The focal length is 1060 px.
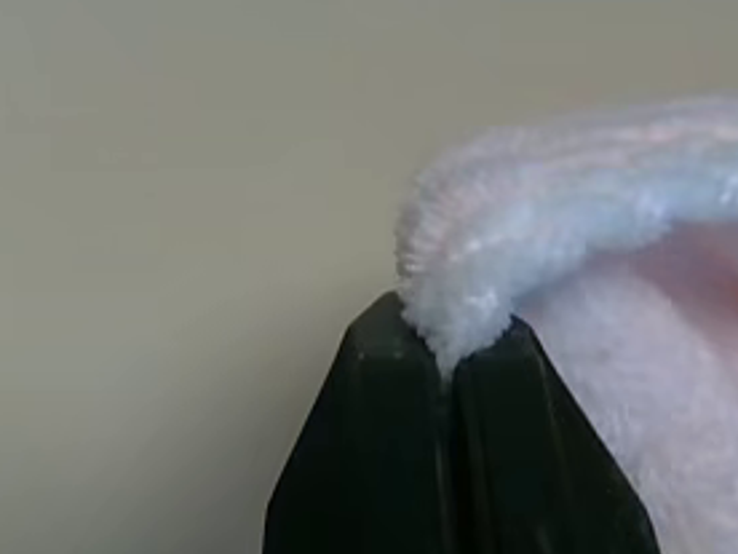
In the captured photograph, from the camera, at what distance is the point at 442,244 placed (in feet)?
0.35

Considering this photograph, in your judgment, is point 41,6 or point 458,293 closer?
point 458,293

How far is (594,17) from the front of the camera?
0.34 m

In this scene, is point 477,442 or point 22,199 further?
point 22,199

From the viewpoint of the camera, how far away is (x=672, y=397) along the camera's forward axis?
136 mm

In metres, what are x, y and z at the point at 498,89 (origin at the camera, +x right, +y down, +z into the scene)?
(0.038, -0.055, 0.312)

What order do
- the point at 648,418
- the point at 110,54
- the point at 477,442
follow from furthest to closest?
the point at 110,54, the point at 648,418, the point at 477,442

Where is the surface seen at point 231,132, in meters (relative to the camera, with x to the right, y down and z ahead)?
(-0.037, -0.038, 0.277)

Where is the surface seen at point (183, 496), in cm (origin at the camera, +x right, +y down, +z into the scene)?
(-3.7, 4.4, 21.3)

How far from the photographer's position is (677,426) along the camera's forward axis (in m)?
0.14

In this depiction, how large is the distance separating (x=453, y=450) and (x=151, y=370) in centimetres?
15.0

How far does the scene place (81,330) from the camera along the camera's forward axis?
230 millimetres

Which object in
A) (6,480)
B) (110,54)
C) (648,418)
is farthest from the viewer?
(110,54)

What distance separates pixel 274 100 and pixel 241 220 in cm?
4.5

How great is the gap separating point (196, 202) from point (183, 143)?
2.0 centimetres

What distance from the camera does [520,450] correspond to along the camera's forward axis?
8.5 cm

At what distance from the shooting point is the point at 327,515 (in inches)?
3.11

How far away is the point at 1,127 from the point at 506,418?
0.21 meters

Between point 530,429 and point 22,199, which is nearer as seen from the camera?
point 530,429

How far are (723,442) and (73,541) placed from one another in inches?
4.84

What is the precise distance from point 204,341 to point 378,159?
7.6cm

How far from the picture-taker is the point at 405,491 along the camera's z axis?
0.08m

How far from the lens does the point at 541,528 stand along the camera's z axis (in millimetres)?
78
